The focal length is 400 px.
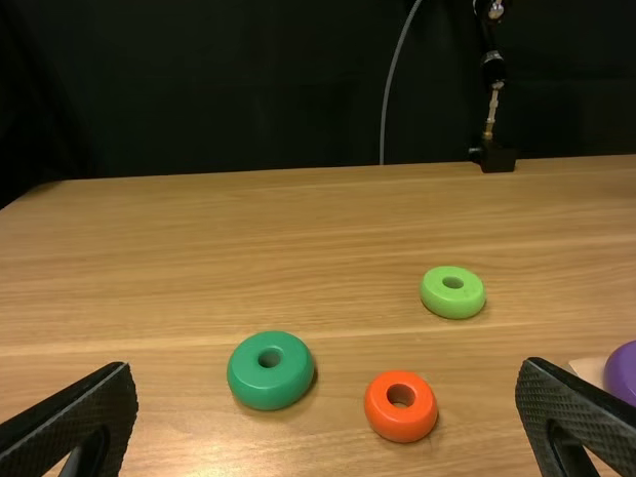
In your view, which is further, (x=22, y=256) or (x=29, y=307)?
(x=22, y=256)

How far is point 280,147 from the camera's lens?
27.79 inches

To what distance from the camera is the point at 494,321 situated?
316 mm

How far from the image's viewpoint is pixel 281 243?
0.43 m

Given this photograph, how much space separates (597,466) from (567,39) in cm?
69.6

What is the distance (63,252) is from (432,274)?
1.256ft

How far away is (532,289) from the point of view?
1.143 feet

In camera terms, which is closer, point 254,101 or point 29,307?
point 29,307

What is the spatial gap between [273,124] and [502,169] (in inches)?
14.62

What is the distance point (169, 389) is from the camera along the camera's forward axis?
0.891ft

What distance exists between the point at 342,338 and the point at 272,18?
1.679ft

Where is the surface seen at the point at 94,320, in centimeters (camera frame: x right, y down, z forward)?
(-18.7, 6.9, 33.5)

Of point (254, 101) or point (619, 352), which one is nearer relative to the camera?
point (619, 352)

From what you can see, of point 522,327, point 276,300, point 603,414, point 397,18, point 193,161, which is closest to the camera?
point 603,414

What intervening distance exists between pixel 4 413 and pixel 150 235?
0.23 meters

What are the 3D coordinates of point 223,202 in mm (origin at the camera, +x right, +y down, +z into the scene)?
(-123, -47, 522)

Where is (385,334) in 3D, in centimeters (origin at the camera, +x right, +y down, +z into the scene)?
(5.2, 7.4, 30.8)

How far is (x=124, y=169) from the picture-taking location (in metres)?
0.72

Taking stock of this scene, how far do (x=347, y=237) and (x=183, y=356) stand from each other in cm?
21.1

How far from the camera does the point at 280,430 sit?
0.24m

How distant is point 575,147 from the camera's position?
0.75 m

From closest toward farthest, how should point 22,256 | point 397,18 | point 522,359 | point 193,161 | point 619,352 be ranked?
point 619,352
point 522,359
point 22,256
point 397,18
point 193,161

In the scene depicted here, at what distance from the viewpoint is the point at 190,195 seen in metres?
0.55
